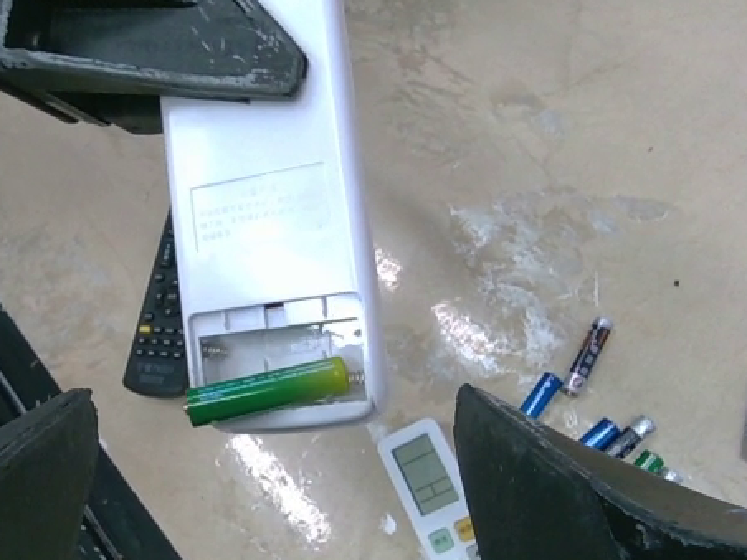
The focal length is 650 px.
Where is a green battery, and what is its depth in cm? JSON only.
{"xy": [268, 390], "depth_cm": 16.8}
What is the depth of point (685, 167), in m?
0.348
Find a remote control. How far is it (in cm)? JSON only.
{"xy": [268, 167], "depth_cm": 16.9}
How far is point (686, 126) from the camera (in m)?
0.354
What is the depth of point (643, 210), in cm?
35.0
